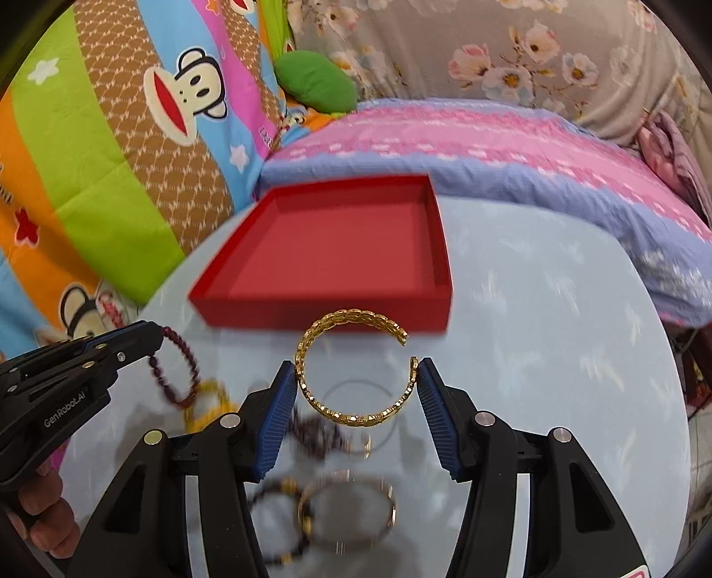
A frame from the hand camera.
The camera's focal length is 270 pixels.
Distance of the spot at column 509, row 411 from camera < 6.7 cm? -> no
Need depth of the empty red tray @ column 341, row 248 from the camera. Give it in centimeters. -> approximately 33.0 cm
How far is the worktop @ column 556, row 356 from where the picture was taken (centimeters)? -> approximately 18.5 cm
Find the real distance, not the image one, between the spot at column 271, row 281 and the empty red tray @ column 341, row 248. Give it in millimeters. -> approximately 92 mm
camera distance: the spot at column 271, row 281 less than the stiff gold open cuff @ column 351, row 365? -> no
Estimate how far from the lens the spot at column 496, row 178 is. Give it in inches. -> approximately 15.1 in
